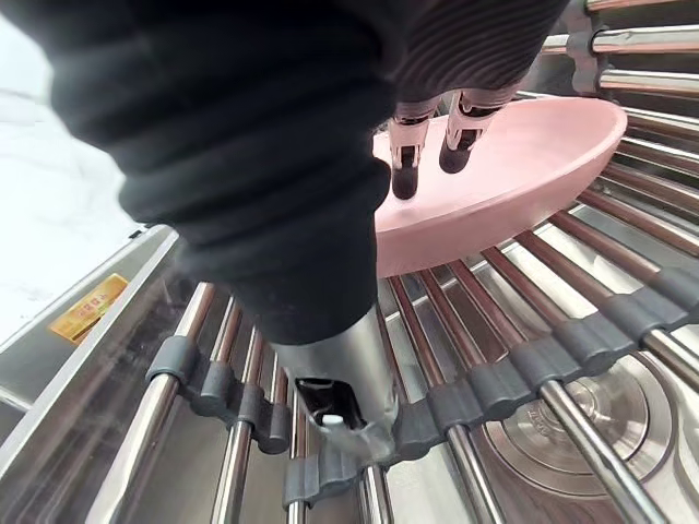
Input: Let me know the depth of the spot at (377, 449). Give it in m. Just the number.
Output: 0.082
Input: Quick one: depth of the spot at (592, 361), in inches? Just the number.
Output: 3.5
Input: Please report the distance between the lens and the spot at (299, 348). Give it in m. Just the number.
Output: 0.065
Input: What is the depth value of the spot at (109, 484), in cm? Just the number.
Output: 6.4
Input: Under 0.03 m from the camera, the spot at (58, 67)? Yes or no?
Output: No.
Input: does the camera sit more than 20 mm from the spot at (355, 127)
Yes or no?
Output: Yes.
